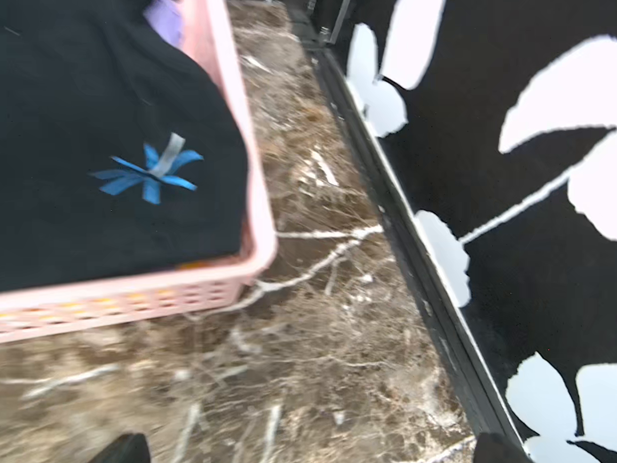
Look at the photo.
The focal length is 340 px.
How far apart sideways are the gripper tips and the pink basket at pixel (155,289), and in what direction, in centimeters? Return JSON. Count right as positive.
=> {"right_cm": -7.2}
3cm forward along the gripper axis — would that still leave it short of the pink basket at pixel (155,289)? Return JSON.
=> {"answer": true}
